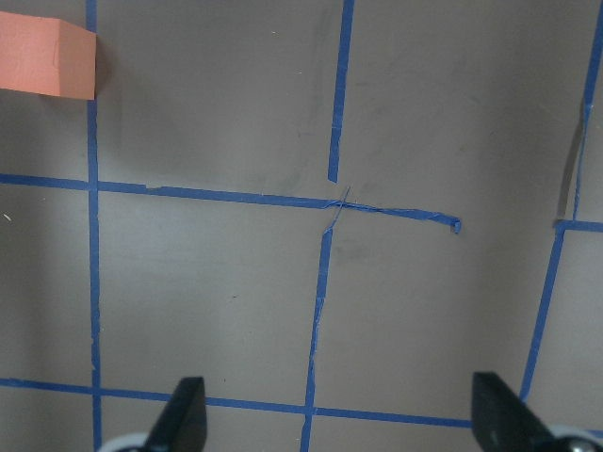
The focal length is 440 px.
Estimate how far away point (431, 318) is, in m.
0.472
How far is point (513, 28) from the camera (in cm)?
40.8
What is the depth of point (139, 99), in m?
0.431
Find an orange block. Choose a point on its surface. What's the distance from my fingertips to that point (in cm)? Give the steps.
Where the fingertips would meet: pixel (335, 384), depth ≈ 16.0 cm
Orange block: pixel (47, 54), depth ≈ 36.8 cm
Forward = object depth - fingertip depth = 36.8 - 16.0 = 20.8 cm
Right of the fingertips ≈ -22.8 cm
Down from the fingertips ≈ -20.4 cm
Total distance = sqrt(forward^2 + right^2 + down^2) = sqrt(20.8^2 + (-22.8)^2 + (-20.4)^2) = 37.0 cm
